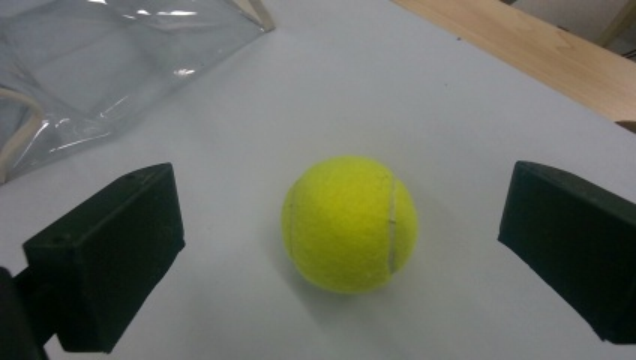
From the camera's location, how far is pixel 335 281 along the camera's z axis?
0.142 m

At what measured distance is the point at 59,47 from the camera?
0.301 meters

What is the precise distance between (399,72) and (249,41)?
0.439 feet

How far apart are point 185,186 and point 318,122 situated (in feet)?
0.339

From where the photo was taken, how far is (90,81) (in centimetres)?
27.5

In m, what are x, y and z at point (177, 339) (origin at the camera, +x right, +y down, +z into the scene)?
(-0.074, 0.085, 0.172)

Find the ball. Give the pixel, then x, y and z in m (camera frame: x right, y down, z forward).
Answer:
(348, 222), at (0.013, 0.018, 0.134)

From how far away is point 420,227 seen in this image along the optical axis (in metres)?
0.196

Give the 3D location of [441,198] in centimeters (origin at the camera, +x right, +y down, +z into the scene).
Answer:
(7.8, 1.2, 20.4)

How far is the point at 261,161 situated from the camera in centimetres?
22.6

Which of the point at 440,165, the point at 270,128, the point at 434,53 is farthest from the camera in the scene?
the point at 434,53

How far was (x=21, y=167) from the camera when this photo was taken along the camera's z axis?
231 mm

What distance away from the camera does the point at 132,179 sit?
0.078m

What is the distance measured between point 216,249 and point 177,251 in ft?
0.383

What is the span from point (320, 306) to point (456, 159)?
13.0cm

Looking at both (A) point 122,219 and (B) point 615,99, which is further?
(B) point 615,99

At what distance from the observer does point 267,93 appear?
257 mm

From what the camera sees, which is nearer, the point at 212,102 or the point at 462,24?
the point at 212,102
